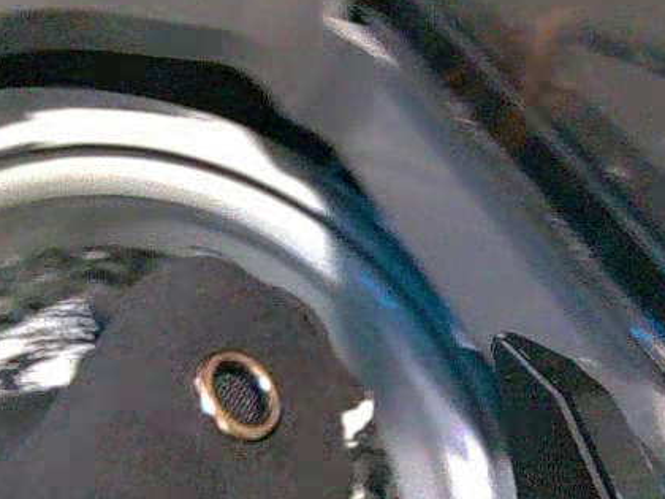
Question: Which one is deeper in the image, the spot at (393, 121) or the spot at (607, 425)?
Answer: The spot at (393, 121)

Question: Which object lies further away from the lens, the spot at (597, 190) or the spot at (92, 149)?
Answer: The spot at (92, 149)

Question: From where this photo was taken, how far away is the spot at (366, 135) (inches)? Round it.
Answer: ~16 inches

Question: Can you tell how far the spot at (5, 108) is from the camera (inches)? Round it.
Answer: ~14 inches

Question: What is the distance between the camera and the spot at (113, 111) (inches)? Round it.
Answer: ~15 inches

